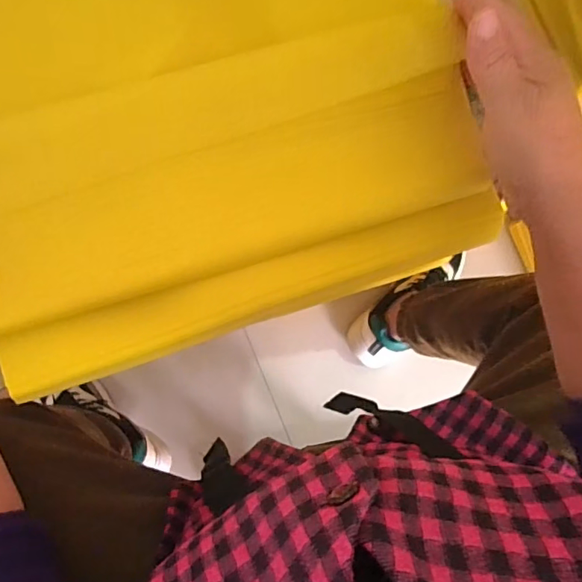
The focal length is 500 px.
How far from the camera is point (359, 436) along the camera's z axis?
1.270 feet

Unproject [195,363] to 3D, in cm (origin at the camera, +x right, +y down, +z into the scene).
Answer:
(-15.8, 12.1, 79.6)

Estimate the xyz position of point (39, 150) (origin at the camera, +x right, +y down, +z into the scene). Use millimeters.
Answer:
(-159, -86, 320)

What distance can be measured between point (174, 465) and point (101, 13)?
601 mm

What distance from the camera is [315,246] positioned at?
0.356 meters

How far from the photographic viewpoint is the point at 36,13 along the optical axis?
35.0cm

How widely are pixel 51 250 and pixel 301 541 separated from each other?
0.229 m

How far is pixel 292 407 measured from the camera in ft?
2.702

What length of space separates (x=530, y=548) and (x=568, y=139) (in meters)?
0.210

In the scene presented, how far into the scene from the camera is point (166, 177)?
1.083ft

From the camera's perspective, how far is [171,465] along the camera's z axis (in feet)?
2.357

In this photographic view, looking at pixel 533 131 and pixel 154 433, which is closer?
pixel 533 131

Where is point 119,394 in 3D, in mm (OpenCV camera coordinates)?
(-283, 172, 785)

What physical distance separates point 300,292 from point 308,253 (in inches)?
1.09

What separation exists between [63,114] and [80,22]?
66mm

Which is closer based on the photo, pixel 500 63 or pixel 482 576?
pixel 482 576

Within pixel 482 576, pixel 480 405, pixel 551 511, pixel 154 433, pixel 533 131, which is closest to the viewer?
pixel 482 576

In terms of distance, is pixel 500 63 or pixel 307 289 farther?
pixel 307 289

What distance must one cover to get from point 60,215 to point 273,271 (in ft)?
0.461

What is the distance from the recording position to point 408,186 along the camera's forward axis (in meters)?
0.363

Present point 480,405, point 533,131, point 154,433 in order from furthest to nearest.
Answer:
point 154,433 > point 480,405 > point 533,131

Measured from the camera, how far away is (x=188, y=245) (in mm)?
331

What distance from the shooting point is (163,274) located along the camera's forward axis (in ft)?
1.073
